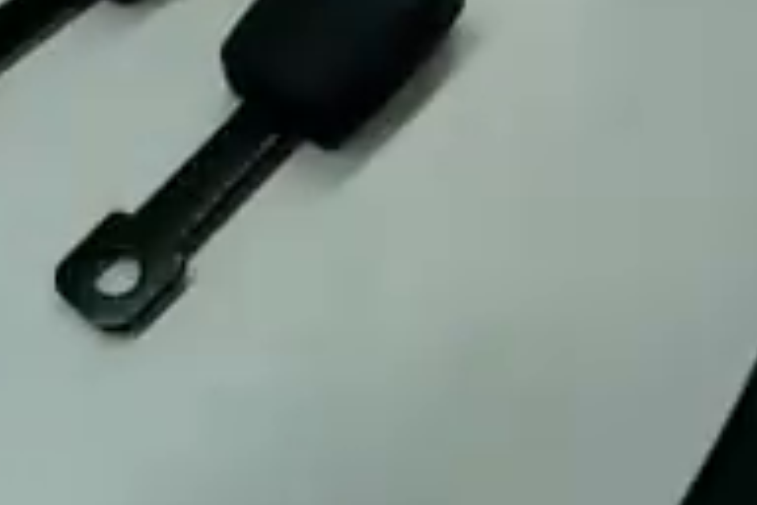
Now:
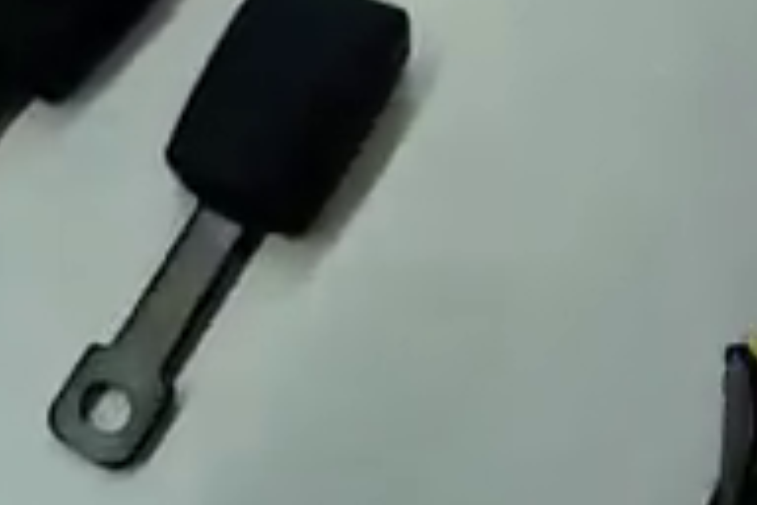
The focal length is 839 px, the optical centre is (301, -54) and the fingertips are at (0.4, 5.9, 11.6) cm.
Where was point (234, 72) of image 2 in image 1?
out of view
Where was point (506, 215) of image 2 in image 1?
[534, 160]
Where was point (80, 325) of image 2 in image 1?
[105, 196]
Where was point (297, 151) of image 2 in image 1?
[344, 71]
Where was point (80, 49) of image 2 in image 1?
out of view
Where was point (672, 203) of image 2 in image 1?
[694, 174]
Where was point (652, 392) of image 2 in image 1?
[659, 336]
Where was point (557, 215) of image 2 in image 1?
[583, 168]
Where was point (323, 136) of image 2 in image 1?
[371, 62]
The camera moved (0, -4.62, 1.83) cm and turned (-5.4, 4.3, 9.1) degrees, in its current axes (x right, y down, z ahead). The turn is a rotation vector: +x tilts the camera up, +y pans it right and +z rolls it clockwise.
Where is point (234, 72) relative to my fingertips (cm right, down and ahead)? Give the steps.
In image 1: out of view, so can't triangulate
Depth by eye ≈ 23.5 cm
Right of the camera = (x − centre x) × depth ÷ focal length = (234 − 301) × 23.5 ÷ 839 = -1.9 cm
Down from the camera = (y − centre y) × depth ÷ focal length = (72 − (-54)) × 23.5 ÷ 839 = 3.5 cm
From the fingertips = (right, down, depth) − fingertips = (-1.9, 3.5, 23.5) − (0.4, 5.9, 11.6) = (-2.3, -2.4, 11.9) cm
Between the fingers? no
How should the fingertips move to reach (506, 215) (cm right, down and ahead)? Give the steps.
In image 1: (534, 160)
Lens distortion: significant, but it mostly cancels in the depth
With the camera's turn undone = (534, 160) rotated by (5.4, -4.3, -9.1) degrees = (488, 42)
Parallax in y = 42 − 215 = -173 px
Pixels from centre = 42 − (-54) = 96 px
Depth = (focal length × move down − pixels from centre × move ahead) ÷ parallax = (839 × (-4.62) − 96 × 1.83) ÷ (-173) = (-3876.18 − 175.68) ÷ (-173) = -4051.86 ÷ (-173) = 23.4 cm
Right of the camera ≈ 6.1 cm
Down from the camera ≈ 8.0 cm
From the fingertips = (right, down, depth) − fingertips = (6.1, 8.0, 23.4) − (0.4, 5.9, 11.6) = (5.7, 2.1, 11.8) cm
Between the fingers? no
